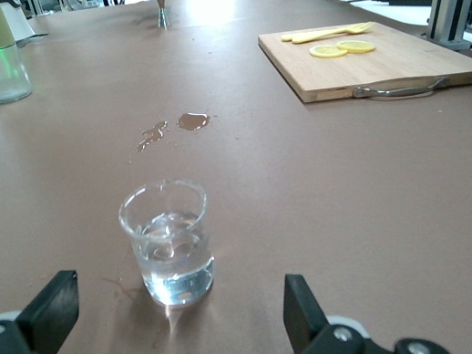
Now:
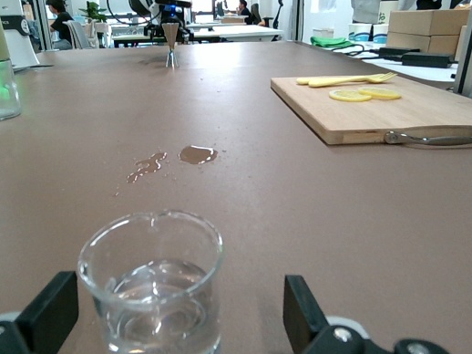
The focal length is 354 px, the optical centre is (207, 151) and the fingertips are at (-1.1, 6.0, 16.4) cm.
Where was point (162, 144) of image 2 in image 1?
[162, 113]
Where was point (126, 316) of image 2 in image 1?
[151, 247]
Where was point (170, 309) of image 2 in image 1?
[178, 242]
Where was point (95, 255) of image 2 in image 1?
[127, 212]
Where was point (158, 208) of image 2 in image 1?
[164, 173]
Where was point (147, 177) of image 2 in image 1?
[152, 145]
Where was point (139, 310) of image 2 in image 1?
[159, 242]
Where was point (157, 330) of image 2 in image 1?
[172, 255]
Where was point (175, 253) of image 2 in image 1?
[178, 206]
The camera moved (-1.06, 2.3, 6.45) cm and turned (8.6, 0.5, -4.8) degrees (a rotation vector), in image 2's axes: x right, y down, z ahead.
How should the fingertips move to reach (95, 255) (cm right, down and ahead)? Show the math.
Same point in image 1: (127, 212)
Lens distortion: small, but there's too little parallax to triangulate reliably
Estimated depth ≈ 20.4 cm
Right of the camera = (x - centre x) × depth / focal length = (95 - 207) × 20.4 / 354 = -6.5 cm
Down from the camera = (y - centre y) × depth / focal length = (255 - 151) × 20.4 / 354 = 6.0 cm
Offset = (right, down, depth) - fingertips = (-6.5, 6.0, 20.4) - (-1.1, 6.0, 16.4) = (-5.4, 0.0, 4.0) cm
Would the fingertips close on that exact spot? no
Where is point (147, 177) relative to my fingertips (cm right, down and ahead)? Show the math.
Same point in image 1: (152, 145)
Lens distortion: small
Without the rotation = (152, 145) rotated by (-8.6, -0.5, 4.8) degrees = (147, 194)
Parallax in y = 194 - 177 = 17 px
Pixels from centre = 194 - 151 = 43 px
Depth = (focal length × move down - pixels from centre × move ahead) / parallax = (354 × 2.3 - 43 × 6.45) / 17 = (814.2 - 277.35) / 17 = 536.85 / 17 = 31.6 cm
Right of the camera = (x - centre x) × depth / focal length = (147 - 207) × 31.6 / 354 = -5.4 cm
Down from the camera = (y - centre y) × depth / focal length = (177 - 151) × 31.6 / 354 = 2.3 cm
Offset = (right, down, depth) - fingertips = (-5.4, 2.3, 31.6) - (-1.1, 6.0, 16.4) = (-4.3, -3.7, 15.2) cm
Would the fingertips close on that exact spot? no
